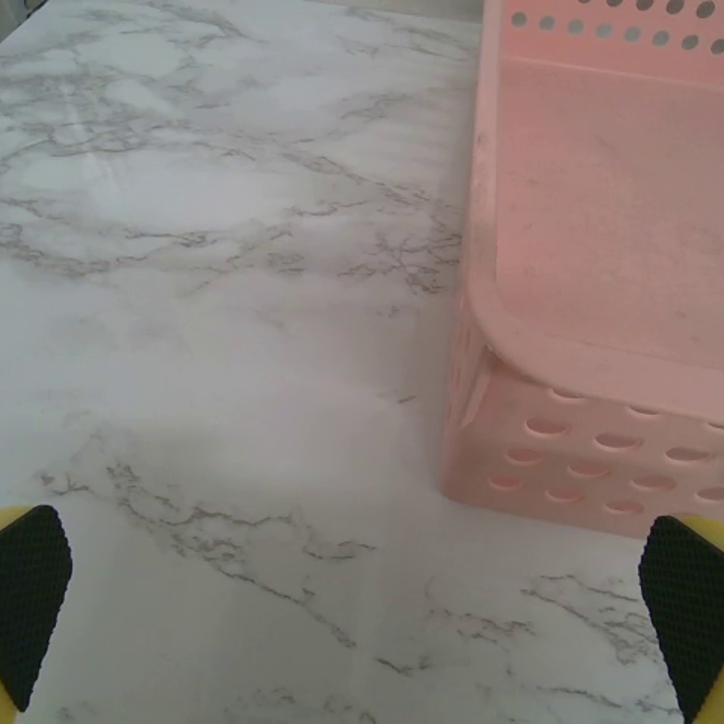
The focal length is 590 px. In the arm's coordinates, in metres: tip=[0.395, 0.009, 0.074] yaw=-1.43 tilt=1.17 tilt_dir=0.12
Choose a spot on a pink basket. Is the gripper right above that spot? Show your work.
Pink basket: pixel (653, 302)
Where the gripper would land: (340, 639)
Gap right in the picture ≈ 0.111 m
Gap up in the picture ≈ 0.116 m
Picture right, in the arm's axes = (cos(yaw), sin(yaw)) = (cos(-1.43), sin(-1.43)) = (0.140, -0.990)
Picture up, in the arm's axes = (-sin(yaw), cos(yaw)) = (0.990, 0.140)
Move = gap right * picture right + gap up * picture up = 0.111 * (0.140, -0.990) + 0.116 * (0.990, 0.140) = (0.130, -0.094) m
Goal = tip + move = (0.395, 0.009) + (0.130, -0.094) = (0.525, -0.085) m
Distance to move = sqrt(0.130^2 + (-0.094)^2) = 0.160 m
Lined up (within 0.02 m)? 0.160 >= 0.02, so no
